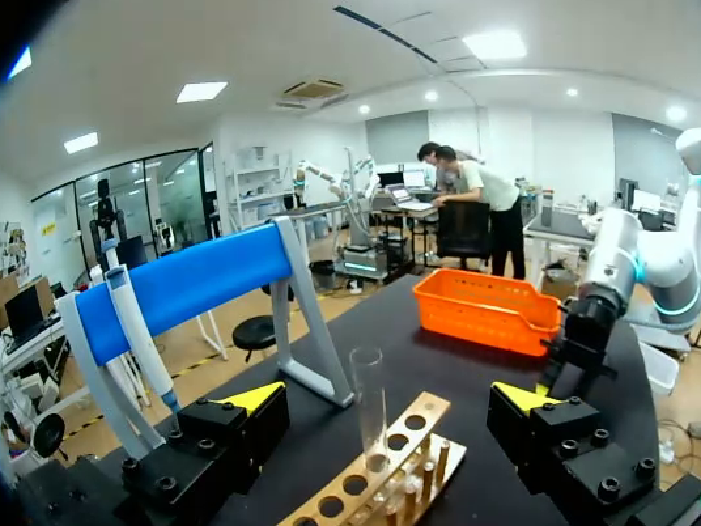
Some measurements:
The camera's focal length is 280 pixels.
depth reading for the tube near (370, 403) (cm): 16.5
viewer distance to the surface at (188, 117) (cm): 355.3
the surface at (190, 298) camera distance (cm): 25.2
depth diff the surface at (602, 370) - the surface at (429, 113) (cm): -480.4
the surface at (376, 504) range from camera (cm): 18.3
